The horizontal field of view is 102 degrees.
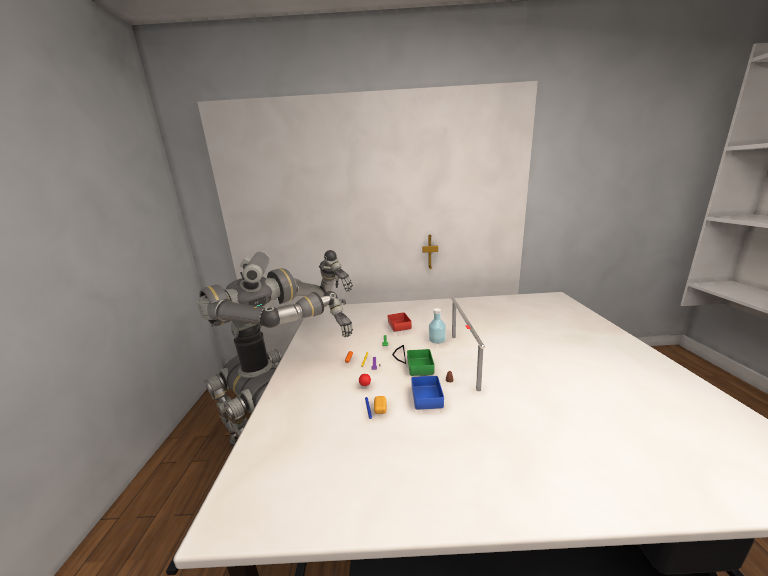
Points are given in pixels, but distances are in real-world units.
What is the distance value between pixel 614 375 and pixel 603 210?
1.71 meters

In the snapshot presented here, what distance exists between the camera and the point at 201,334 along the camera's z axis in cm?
267.4

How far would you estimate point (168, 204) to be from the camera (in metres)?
2.35

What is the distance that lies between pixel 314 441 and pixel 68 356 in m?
1.40

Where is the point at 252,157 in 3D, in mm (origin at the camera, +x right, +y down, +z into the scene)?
(-978, -971, 2318)

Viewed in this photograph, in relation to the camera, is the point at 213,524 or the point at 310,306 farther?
the point at 310,306

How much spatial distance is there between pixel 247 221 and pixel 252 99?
0.86 metres

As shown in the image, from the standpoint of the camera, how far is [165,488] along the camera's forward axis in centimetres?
182.2

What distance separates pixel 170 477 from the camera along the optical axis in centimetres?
189.0

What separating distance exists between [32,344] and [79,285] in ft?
1.16

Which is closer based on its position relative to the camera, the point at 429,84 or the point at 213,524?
the point at 213,524

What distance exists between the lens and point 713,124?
2345mm

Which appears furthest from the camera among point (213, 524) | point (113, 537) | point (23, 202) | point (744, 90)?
point (744, 90)

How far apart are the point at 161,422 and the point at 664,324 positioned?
13.952 feet

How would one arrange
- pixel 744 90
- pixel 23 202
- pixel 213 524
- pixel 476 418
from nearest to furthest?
pixel 213 524 → pixel 476 418 → pixel 23 202 → pixel 744 90

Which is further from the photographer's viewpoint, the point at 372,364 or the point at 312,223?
the point at 312,223

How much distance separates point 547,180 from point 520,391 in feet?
6.07

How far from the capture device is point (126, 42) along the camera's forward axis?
6.694ft

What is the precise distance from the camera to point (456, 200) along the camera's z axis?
2442mm

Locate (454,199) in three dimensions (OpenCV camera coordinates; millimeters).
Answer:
(552, -693, 2440)

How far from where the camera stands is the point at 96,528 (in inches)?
63.99

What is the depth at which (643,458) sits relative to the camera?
1002mm

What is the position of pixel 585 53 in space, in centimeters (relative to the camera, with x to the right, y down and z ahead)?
(141.2, -164.3, 218.4)
